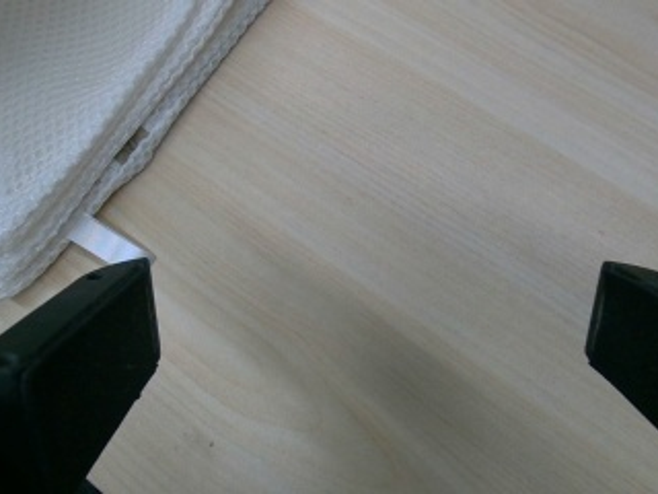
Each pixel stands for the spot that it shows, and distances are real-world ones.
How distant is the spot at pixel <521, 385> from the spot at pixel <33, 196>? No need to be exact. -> 179 mm.
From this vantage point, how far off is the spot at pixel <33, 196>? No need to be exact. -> 155 mm.
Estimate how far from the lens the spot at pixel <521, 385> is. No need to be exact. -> 148 mm.
